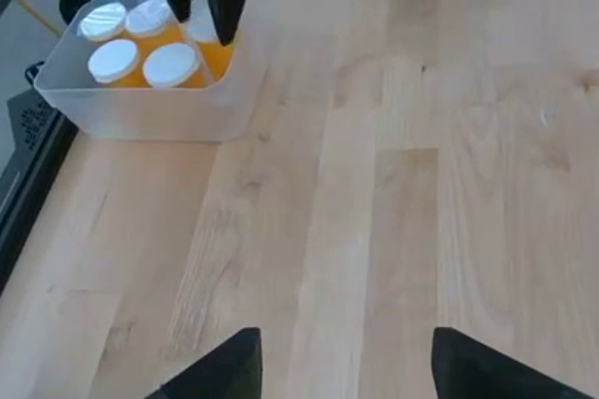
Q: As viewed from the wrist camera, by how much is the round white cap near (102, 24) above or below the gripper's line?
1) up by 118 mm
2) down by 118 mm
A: 1)
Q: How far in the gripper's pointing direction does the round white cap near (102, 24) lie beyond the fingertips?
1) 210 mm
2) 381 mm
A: 2)
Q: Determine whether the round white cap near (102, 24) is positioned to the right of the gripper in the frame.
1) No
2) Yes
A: 1)
